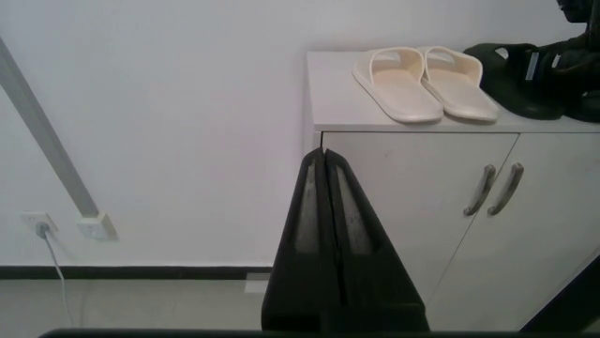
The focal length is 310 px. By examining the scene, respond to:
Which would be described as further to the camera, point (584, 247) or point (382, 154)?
point (584, 247)

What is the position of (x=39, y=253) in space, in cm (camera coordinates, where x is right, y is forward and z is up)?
(-65.2, 76.6, -21.0)

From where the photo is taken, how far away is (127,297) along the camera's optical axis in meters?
0.80

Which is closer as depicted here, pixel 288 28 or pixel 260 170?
pixel 288 28

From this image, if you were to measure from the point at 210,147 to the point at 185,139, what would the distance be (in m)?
0.05

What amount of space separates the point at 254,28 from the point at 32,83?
38.3 cm

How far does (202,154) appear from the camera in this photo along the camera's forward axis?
0.59 m

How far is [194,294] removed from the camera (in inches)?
31.84

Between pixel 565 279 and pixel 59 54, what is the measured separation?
2.925 feet

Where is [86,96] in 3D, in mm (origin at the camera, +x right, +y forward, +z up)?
(-358, 516, 128)

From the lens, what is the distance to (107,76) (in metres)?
0.50

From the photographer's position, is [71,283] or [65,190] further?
[71,283]

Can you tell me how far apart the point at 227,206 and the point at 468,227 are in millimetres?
472

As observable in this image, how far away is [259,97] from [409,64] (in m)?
0.26

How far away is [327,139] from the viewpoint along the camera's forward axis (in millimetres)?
302

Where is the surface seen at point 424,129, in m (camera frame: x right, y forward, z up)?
(0.128, 0.303, 0.042)

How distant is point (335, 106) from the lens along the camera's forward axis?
32.1 cm

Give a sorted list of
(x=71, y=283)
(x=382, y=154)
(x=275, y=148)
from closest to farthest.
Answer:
1. (x=382, y=154)
2. (x=275, y=148)
3. (x=71, y=283)

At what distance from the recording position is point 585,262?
46.1cm

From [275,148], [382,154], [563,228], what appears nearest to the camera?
[382,154]

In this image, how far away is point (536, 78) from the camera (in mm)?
332

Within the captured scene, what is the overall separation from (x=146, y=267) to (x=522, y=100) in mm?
860

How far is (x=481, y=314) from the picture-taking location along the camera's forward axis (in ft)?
1.85
